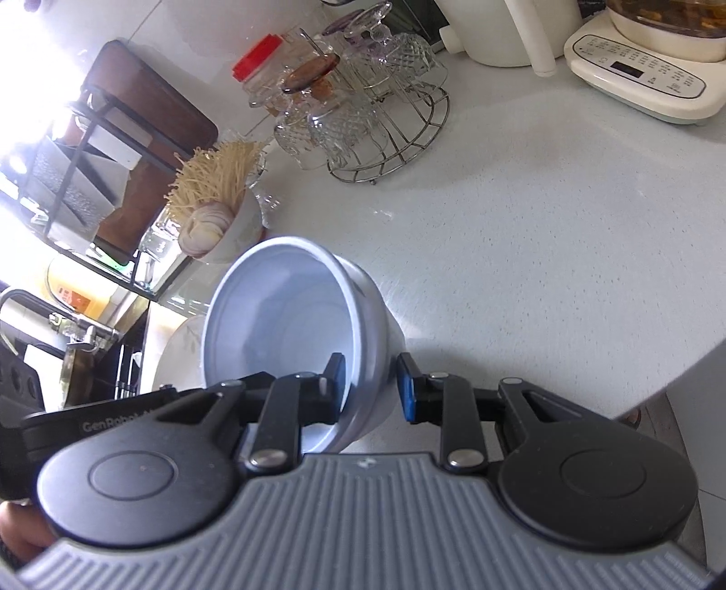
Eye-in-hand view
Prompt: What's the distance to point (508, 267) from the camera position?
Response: Roughly 22.3 centimetres.

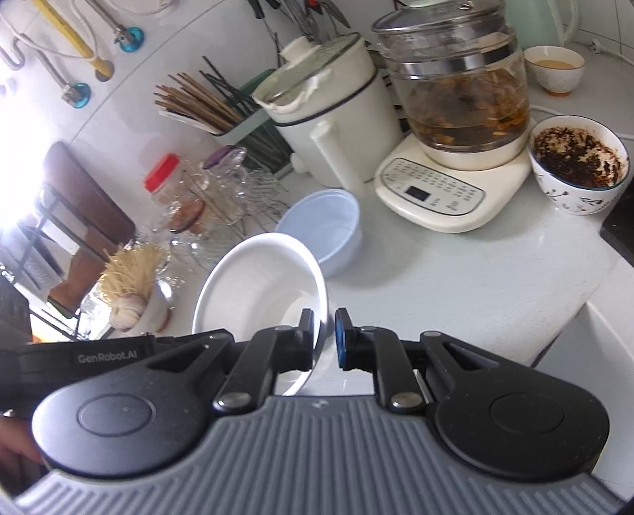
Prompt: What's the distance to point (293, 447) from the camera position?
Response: Roughly 4.2 centimetres.

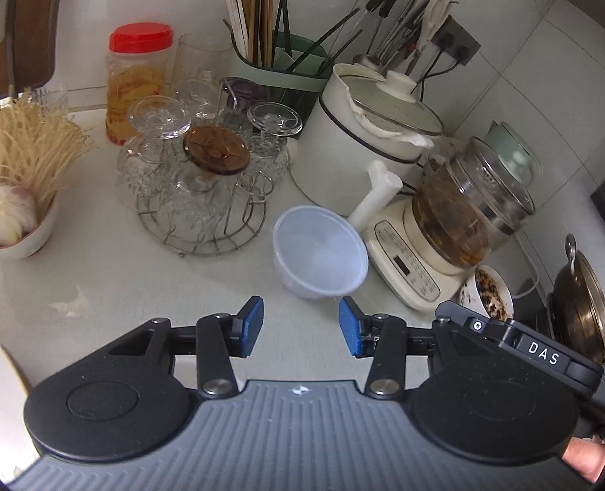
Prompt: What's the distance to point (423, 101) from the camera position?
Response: Roughly 67.7 centimetres.

